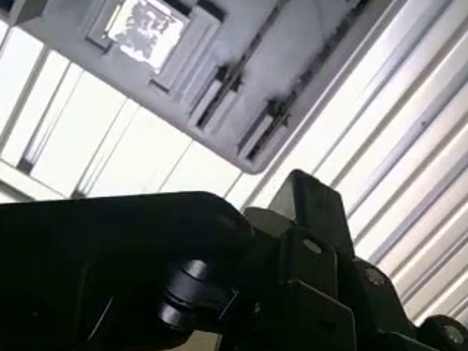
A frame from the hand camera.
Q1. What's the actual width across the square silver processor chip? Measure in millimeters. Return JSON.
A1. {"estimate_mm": 37}

